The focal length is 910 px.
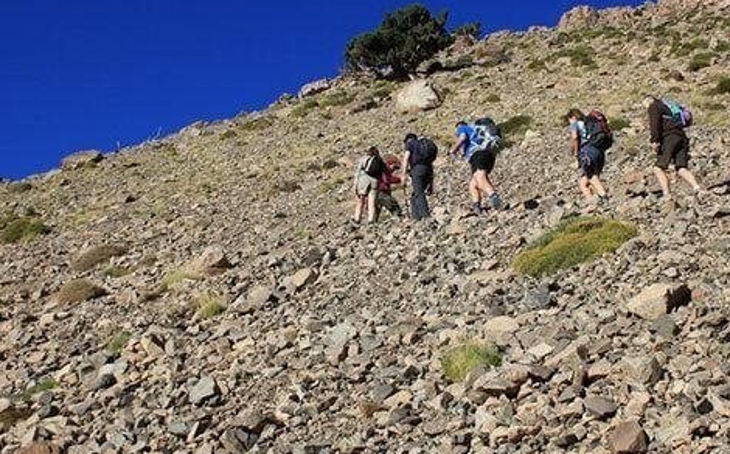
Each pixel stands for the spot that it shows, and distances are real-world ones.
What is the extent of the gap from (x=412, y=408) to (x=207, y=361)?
380 centimetres

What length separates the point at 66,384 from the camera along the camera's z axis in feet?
41.1

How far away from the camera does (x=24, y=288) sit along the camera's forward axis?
64.9 feet

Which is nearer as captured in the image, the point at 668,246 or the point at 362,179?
the point at 668,246

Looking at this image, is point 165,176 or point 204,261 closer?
point 204,261

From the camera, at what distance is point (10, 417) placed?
11607 mm

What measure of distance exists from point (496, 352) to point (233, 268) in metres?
8.41

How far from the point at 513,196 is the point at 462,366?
36.3ft

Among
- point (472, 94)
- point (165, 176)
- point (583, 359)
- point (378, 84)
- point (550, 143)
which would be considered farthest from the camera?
point (378, 84)

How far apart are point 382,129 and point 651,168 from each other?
18.6 meters

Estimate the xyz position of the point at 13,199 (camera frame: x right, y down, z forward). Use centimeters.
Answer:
(-1310, -105, 3504)

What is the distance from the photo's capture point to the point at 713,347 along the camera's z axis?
8339 mm

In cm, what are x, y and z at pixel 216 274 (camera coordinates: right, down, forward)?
(-268, 85, 1688)

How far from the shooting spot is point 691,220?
42.9 ft

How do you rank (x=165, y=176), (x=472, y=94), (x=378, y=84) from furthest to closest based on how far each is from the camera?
1. (x=378, y=84)
2. (x=472, y=94)
3. (x=165, y=176)

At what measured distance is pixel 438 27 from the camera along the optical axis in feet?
172

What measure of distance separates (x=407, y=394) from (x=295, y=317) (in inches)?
155

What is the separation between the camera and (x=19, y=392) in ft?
41.2

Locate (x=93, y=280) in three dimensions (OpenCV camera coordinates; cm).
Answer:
(-547, 107, 1896)

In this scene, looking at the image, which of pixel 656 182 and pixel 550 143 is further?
pixel 550 143

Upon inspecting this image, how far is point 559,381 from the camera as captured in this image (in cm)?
864

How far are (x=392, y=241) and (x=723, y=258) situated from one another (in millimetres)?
7032

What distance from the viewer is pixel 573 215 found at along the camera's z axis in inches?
603
